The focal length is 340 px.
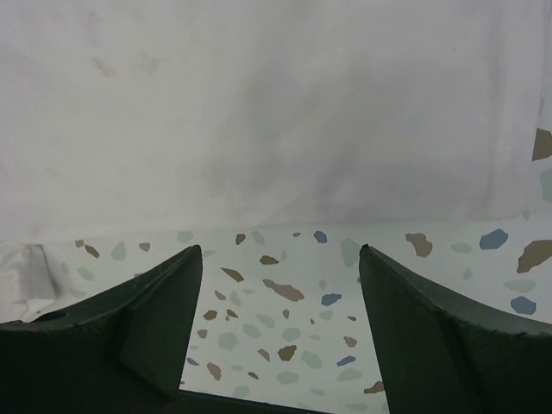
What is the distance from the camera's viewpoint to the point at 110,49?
0.203 meters

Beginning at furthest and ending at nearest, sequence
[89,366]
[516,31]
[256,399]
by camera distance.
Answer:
1. [256,399]
2. [516,31]
3. [89,366]

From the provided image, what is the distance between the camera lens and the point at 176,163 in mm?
224

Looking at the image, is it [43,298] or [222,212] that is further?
[43,298]

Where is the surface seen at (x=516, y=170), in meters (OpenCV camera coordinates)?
(0.125, -0.023, 0.180)

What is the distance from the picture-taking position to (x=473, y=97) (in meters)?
0.171

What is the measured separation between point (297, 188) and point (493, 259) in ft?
0.413

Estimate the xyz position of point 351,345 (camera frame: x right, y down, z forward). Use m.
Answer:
(0.051, 0.099, 0.251)

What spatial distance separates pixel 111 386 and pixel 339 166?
16.0cm

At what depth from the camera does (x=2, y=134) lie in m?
0.246

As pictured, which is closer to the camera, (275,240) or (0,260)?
(275,240)

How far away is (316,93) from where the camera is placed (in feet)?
0.615

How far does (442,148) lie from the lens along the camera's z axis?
0.604ft

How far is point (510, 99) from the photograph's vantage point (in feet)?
0.551

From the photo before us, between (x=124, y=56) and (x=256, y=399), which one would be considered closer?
(x=124, y=56)

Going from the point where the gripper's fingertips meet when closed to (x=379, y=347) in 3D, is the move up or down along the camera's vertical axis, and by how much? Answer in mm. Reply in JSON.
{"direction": "down", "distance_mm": 29}

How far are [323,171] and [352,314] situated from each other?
0.349ft

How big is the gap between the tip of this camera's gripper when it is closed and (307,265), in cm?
8.7

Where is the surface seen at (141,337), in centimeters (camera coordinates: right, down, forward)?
(-3.6, 3.2, 8.5)

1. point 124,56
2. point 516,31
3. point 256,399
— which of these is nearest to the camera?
point 516,31

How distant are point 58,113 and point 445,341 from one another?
0.262 m

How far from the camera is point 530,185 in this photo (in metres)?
0.181

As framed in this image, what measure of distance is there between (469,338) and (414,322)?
0.026 metres

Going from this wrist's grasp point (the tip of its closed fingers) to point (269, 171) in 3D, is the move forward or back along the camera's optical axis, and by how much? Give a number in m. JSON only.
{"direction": "forward", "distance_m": 0.062}

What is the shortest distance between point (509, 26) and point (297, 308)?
0.205m

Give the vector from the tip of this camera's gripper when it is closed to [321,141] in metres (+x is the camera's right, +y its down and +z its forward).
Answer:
(0.024, -0.059, 0.048)

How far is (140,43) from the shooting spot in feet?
0.649
